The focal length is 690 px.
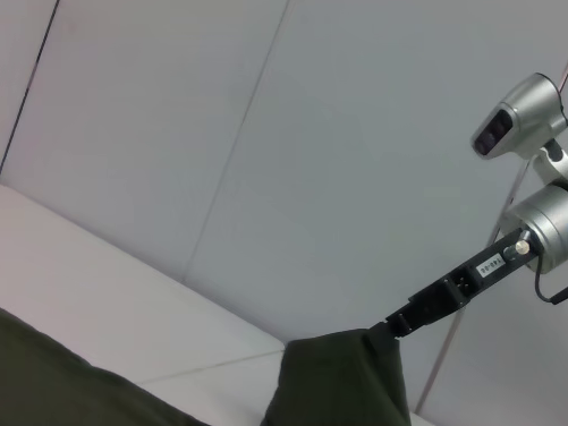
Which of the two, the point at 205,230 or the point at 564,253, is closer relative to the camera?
the point at 564,253

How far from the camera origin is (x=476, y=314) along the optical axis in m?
0.817

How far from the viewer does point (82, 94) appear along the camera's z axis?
1.074 m

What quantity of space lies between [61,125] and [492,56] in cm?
64.6

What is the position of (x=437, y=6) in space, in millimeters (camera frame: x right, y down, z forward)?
(192, -259, 869)

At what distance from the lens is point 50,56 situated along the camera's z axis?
3.596ft

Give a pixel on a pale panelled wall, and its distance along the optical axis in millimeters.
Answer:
[237, 121], 973 millimeters

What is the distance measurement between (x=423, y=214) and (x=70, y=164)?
0.551m

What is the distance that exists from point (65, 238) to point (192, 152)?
21.1 cm

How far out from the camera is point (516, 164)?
814 millimetres

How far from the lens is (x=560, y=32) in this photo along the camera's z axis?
0.807 meters

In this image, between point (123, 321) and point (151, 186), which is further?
point (151, 186)

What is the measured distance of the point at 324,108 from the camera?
36.26 inches

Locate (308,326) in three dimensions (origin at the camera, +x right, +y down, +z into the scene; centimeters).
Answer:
(3.3, 15.0, 90.0)

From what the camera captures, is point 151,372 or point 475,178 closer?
point 151,372

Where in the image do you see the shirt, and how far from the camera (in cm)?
(338, 406), 51.8 cm

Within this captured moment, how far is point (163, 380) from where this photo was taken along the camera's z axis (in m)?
0.636

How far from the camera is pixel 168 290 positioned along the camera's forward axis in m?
0.919

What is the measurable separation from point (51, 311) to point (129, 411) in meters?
0.215
